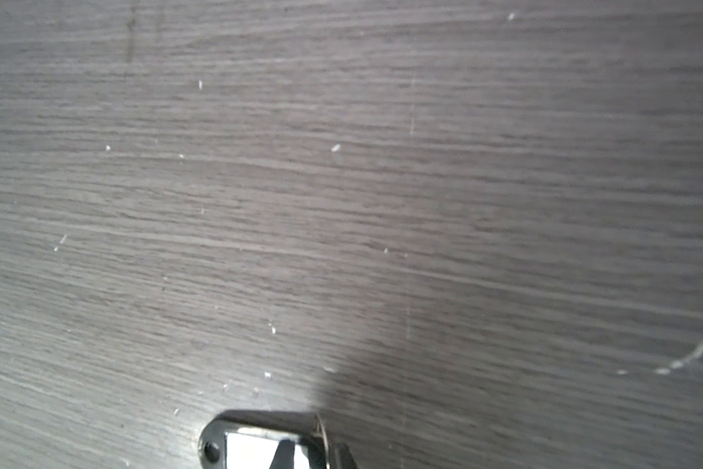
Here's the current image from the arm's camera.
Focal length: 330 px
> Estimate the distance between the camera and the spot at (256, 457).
Around 10.9 centimeters
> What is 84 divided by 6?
14
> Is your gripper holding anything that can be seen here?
Nothing that I can see
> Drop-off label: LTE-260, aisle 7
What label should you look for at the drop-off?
LTE-260
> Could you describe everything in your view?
I see a grey-brown surface with a wood-grain pattern, marked by small pale specks and scratches. At the bottom edge there is part of a dark-framed item with a round hole and a bright, shiny middle. A soft shadow falls on the surface near it.
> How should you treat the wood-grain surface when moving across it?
Avoid dragging anything hard over it
